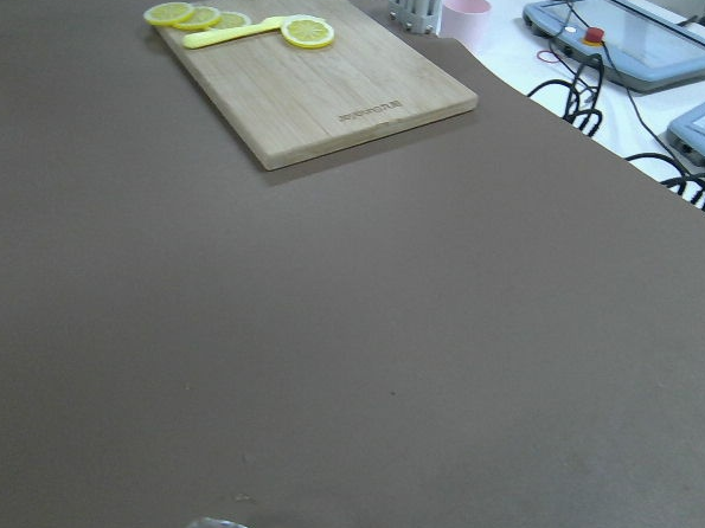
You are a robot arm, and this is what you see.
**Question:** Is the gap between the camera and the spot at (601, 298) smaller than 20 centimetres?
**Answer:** no

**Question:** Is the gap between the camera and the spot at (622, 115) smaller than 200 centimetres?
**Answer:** yes

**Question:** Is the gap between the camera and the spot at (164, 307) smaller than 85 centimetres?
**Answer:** yes

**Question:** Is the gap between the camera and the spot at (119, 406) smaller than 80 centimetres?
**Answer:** yes

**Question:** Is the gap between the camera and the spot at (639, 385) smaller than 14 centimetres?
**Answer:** no

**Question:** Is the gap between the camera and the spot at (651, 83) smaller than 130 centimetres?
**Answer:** yes

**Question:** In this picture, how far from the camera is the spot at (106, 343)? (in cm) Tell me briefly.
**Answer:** About 34.7 centimetres.

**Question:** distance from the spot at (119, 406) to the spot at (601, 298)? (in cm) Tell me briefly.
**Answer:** 33.4 centimetres

